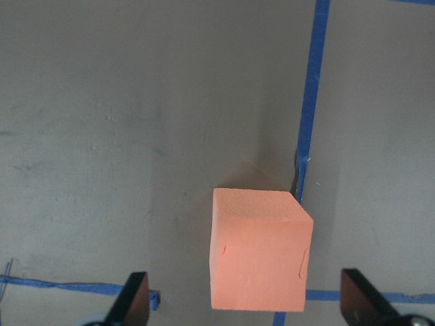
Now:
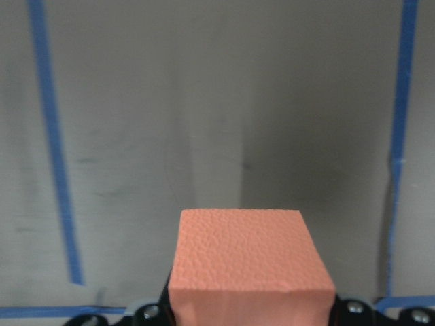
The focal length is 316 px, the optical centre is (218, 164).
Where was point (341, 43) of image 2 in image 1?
[254, 42]
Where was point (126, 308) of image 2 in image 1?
[37, 280]
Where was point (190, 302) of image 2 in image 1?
moved
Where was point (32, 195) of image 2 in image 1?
out of view
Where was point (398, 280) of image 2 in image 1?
hidden
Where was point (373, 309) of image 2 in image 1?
on the gripper
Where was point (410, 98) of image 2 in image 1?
[318, 101]
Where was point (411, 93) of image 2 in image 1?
[319, 96]
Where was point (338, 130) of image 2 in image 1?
[249, 125]
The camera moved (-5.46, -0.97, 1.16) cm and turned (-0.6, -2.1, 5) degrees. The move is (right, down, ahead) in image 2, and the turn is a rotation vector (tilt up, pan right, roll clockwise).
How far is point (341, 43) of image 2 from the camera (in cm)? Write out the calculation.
Match in image 1: (254, 42)
Lens distortion: small
Without the rotation = (254, 42) rotated by (0.6, 2.1, -5) degrees = (255, 34)
Disparity in x = 255 - 341 = -86 px
Pixels from centre = 255 - 218 = 37 px
Depth = (focal length * move right - pixels from centre * move ahead) / disparity = (316 * (-5.46) - 37 * 1.16) / (-86) = (-1725.36 - 42.92) / (-86) = -1768.28 / (-86) = 20.6 cm
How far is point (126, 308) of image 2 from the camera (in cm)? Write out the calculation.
Match in image 1: (37, 280)
Lens distortion: small
Without the rotation = (37, 280) rotated by (0.6, 2.1, -5) degrees = (63, 289)
Disparity in x = 63 - 126 = -63 px
Pixels from centre = 63 - 218 = -155 px
Depth = (focal length * move right - pixels from centre * move ahead) / disparity = (316 * (-5.46) - (-155) * 1.16) / (-63) = (-1725.36 - (-179.8)) / (-63) = -1545.56 / (-63) = 24.5 cm
